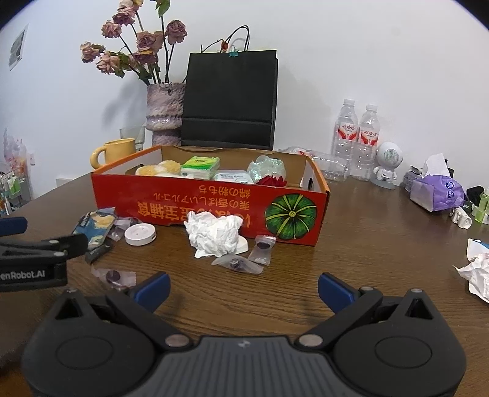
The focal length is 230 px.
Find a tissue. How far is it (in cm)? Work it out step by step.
Pixel: (214, 236)
Endpoints: (188, 234), (239, 235)
Apparent span = √((239 − 188)² + (235 − 234)²) = 51 px
True span ≈ 5.7 cm
Distance from the camera = focal length × true span / apparent span = 230 × 5.7 / 51 = 25.7 cm
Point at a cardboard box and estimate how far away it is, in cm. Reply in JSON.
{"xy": [289, 213], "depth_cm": 25.6}
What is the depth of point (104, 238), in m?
0.239
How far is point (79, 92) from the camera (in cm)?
74.3
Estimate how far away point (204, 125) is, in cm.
58.2
